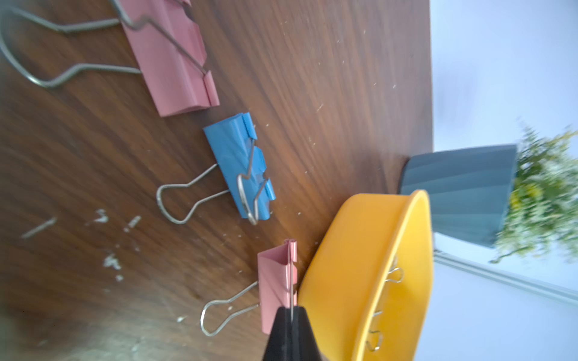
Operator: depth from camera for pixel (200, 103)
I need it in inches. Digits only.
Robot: 3.4
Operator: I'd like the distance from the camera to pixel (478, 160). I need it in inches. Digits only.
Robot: 10.4
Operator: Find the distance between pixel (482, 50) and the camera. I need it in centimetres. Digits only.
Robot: 32.9
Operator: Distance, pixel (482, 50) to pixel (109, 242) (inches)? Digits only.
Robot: 20.4
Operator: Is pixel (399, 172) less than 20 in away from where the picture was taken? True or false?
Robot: True.
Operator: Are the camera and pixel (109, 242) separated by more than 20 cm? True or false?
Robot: False.
